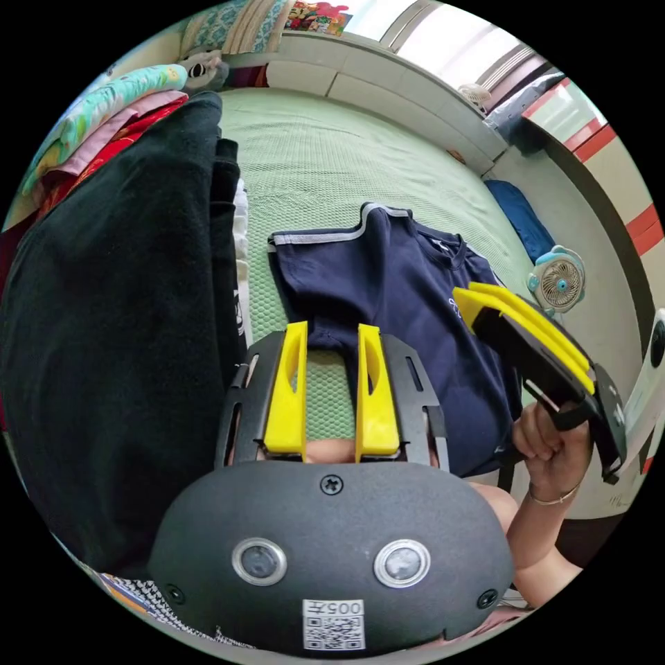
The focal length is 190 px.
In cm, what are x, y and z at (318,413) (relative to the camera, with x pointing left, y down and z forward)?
(2.6, 10.8, 26.4)

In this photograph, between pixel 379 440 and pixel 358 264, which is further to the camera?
pixel 358 264

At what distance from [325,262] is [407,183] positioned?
504 millimetres

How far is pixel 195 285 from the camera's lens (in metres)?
0.10

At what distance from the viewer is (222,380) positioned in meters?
0.12

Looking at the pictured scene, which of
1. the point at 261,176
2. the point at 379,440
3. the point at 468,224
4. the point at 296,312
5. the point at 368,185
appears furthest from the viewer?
the point at 468,224

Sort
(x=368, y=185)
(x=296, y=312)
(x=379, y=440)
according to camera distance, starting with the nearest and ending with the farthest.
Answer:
1. (x=379, y=440)
2. (x=296, y=312)
3. (x=368, y=185)

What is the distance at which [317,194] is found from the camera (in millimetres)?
344

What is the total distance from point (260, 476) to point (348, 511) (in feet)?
0.09

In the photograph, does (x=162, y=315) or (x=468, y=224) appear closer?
(x=162, y=315)

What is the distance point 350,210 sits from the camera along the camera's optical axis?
35.9 cm

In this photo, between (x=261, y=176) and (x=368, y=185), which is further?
(x=368, y=185)

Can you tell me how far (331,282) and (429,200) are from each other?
1.724 feet

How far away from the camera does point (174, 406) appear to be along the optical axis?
0.09m

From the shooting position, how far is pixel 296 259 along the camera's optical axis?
10.61 inches

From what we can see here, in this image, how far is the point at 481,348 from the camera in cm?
39.5

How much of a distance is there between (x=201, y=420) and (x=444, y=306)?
1.441 ft

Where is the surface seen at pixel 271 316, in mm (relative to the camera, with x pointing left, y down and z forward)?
(90, -29, 258)

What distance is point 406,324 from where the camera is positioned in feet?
1.09

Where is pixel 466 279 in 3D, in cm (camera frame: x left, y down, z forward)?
(-34.6, -15.3, 43.6)

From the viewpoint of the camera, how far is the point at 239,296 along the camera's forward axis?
164 millimetres

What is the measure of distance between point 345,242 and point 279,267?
4.92 inches

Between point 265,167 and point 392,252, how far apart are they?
35.7 centimetres
